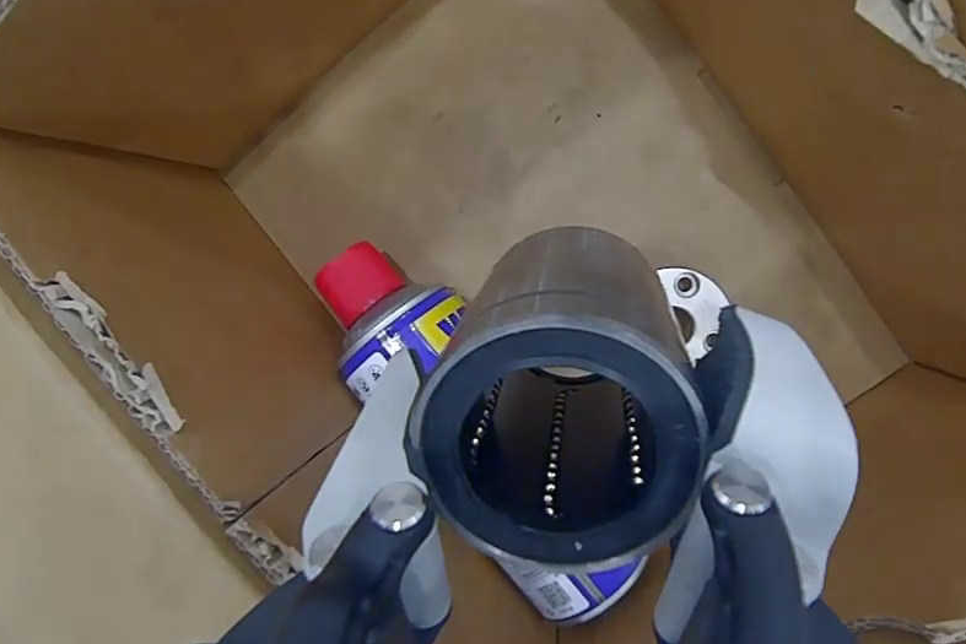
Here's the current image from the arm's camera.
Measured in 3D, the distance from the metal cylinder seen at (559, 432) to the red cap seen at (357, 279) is 6 inches.
